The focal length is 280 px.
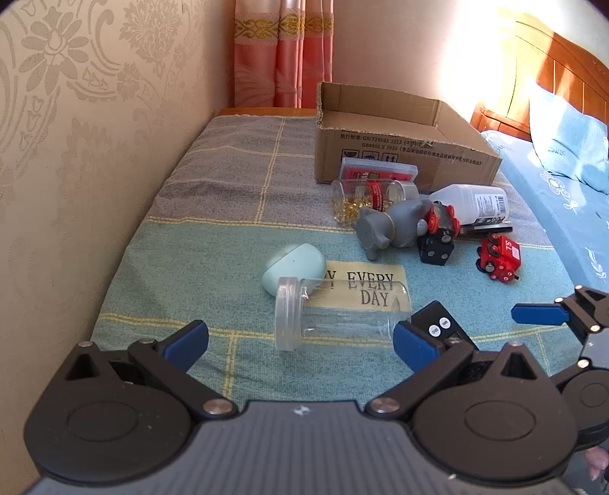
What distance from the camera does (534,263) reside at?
0.274m

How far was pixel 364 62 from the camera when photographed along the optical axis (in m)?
0.941

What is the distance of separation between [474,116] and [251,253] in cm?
121.3

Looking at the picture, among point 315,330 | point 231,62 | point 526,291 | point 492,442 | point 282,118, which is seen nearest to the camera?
point 492,442

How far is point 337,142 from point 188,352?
26.6 cm

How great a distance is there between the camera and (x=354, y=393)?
0.181 meters

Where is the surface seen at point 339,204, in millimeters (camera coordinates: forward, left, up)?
(279, -38, 51)

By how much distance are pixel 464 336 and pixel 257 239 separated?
21.3 cm

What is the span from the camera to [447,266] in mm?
266

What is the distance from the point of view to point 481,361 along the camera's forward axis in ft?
0.250

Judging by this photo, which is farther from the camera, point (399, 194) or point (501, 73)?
point (501, 73)

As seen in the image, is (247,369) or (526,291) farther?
(526,291)

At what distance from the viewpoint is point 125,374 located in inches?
3.03

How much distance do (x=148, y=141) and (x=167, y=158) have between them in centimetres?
5.9

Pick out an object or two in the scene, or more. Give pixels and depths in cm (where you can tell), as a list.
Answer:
- clear plastic jar [339, 312]
- open brown cardboard box [400, 152]: 30.1 cm

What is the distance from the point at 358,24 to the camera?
82.0 centimetres

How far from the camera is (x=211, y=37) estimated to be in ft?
1.327

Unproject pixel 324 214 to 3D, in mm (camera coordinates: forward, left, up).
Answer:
(307, -25, 45)
